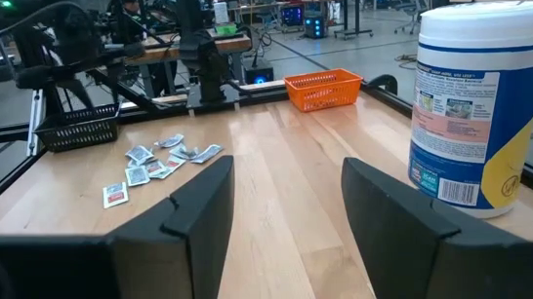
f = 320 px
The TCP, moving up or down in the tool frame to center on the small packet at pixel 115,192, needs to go 19.6 cm down.
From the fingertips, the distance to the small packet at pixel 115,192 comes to 41.6 cm.
